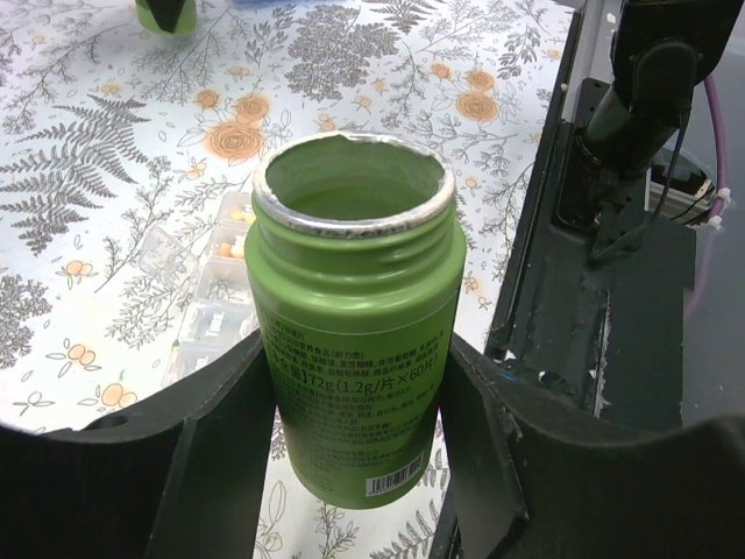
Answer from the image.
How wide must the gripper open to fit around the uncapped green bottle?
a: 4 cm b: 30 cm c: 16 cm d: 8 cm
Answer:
a
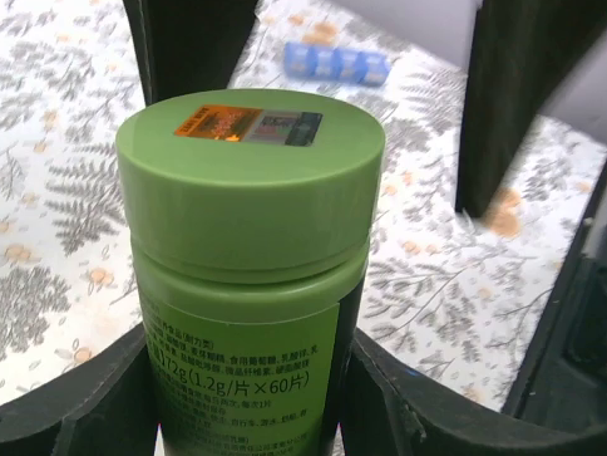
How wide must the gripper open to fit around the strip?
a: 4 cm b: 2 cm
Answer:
a
